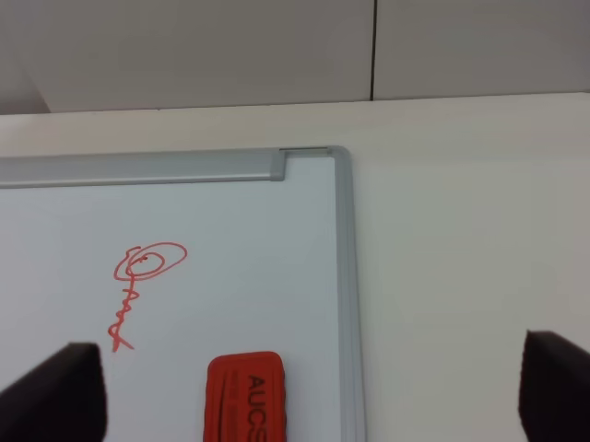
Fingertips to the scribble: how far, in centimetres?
40.8 cm
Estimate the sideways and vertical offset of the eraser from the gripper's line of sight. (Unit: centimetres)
left 3.1 cm, down 19.3 cm
